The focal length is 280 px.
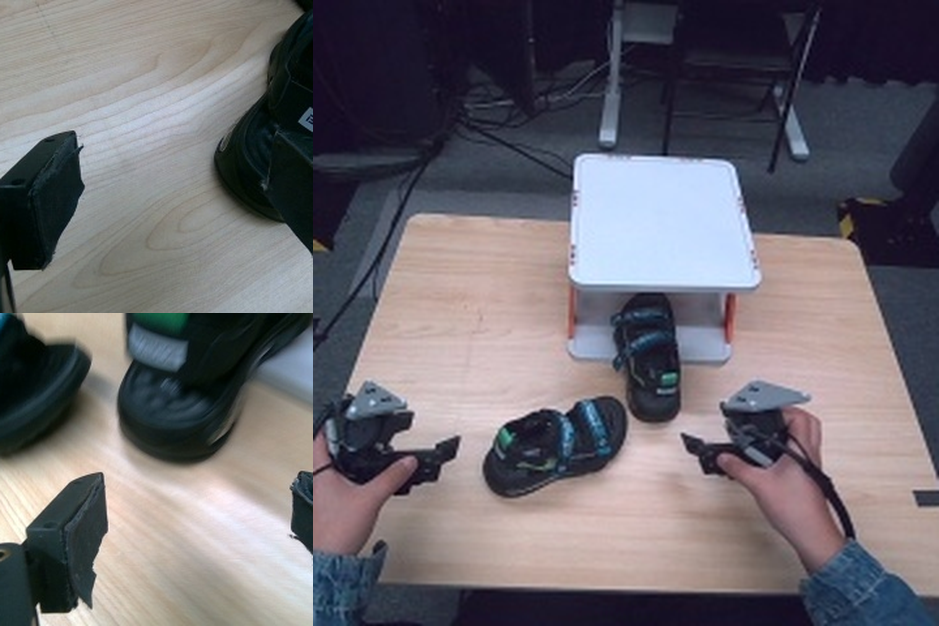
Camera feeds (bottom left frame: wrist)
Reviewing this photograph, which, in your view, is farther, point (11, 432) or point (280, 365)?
point (280, 365)

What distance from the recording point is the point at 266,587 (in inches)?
5.08

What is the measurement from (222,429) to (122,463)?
62 mm

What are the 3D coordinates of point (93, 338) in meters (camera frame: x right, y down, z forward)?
(-0.051, -0.108, 0.236)

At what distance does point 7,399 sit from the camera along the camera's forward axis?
0.524 feet

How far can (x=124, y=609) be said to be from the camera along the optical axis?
13.0 centimetres

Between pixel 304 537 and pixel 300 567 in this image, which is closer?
pixel 304 537

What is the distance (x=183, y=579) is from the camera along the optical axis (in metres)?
0.134

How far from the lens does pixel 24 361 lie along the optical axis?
0.563ft

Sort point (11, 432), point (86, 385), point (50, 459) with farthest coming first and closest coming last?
point (86, 385)
point (50, 459)
point (11, 432)

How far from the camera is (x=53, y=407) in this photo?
0.516 ft

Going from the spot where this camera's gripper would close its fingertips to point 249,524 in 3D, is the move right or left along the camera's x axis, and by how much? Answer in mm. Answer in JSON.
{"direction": "right", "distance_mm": 32}

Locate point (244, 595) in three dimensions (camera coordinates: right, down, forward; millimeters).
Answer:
(41, 58, 128)

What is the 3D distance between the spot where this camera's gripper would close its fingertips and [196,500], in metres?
0.044

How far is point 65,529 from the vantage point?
0.068 meters

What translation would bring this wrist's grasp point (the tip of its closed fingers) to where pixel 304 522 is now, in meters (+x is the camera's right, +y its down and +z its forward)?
(0.030, 0.010, -0.025)

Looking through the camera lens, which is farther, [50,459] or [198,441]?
[50,459]

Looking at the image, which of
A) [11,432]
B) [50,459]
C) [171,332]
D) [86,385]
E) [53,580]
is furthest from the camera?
[86,385]

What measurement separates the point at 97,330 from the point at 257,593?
0.752ft

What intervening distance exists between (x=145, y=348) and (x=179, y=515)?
0.087 m

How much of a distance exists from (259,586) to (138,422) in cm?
10.0

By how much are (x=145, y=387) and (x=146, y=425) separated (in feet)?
0.073

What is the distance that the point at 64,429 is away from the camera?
0.187m

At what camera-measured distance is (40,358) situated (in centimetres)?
17.5

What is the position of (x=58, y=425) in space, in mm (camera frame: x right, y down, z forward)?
(-64, -28, 189)

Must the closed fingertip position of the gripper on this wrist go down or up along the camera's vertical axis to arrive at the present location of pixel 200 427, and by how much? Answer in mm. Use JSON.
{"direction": "up", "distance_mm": 28}
